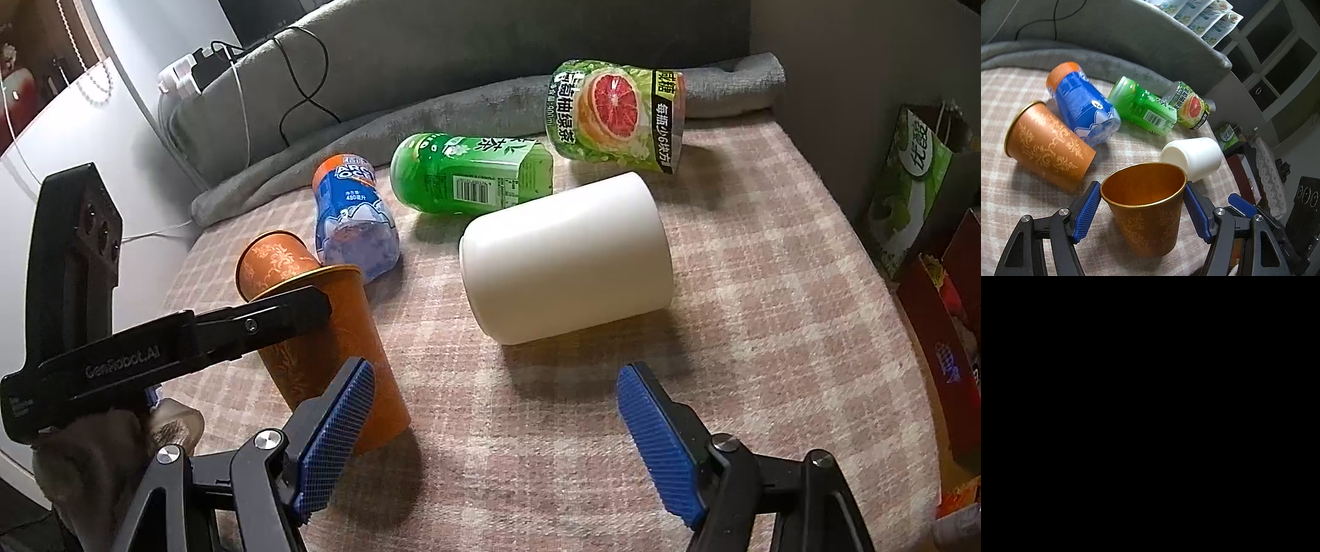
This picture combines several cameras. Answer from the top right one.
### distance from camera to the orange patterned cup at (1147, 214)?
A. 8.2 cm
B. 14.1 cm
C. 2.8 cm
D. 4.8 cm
A

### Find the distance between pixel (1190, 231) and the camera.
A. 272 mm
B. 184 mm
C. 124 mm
B

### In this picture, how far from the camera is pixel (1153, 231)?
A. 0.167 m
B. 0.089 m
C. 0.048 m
B

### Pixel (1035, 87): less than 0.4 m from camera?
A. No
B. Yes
B

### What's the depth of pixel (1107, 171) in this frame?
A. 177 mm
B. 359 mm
A

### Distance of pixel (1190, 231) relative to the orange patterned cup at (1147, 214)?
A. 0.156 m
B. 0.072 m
A

